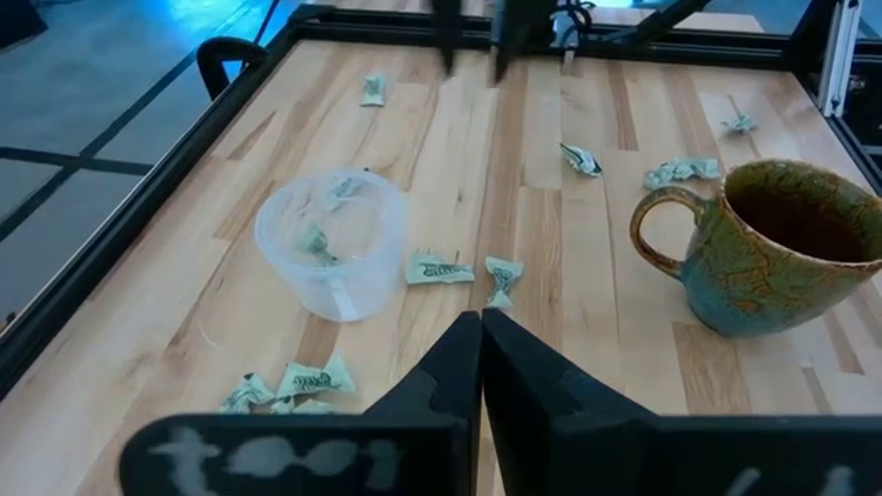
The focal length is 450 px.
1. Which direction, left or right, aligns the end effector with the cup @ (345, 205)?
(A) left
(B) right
(A) left
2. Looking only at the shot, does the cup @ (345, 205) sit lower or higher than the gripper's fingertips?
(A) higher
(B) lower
(A) higher
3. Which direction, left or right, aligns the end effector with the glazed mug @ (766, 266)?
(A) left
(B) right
(B) right
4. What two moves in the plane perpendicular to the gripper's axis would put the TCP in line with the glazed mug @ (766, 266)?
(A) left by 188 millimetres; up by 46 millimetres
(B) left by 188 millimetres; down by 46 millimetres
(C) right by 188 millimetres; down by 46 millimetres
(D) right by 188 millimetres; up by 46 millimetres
(C) right by 188 millimetres; down by 46 millimetres
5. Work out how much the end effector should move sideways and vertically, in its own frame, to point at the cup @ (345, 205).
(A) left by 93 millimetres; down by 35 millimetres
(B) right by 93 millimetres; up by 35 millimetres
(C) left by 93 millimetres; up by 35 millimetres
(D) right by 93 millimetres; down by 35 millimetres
(A) left by 93 millimetres; down by 35 millimetres
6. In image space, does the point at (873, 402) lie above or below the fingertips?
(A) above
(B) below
(B) below
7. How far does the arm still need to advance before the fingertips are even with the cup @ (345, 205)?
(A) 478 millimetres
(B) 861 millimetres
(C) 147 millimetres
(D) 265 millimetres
(D) 265 millimetres
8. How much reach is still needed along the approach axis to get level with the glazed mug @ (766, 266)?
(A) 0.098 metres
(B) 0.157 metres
(B) 0.157 metres
